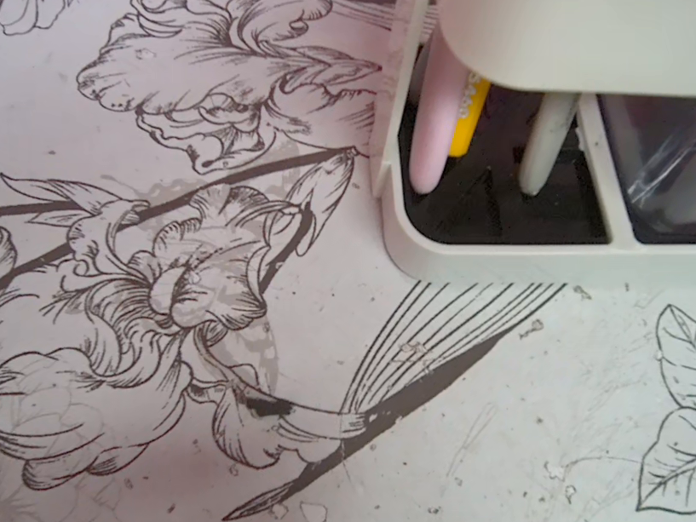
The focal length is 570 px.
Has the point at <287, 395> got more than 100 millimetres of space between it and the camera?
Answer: Yes.
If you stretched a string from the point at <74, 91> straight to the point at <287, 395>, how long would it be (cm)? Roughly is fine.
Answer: 13 centimetres.
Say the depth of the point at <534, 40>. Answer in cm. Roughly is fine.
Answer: 11 centimetres.
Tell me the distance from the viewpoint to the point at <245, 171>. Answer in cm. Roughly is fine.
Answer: 20 centimetres.
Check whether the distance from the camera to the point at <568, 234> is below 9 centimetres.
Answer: No.
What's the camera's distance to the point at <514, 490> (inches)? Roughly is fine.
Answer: 6 inches.
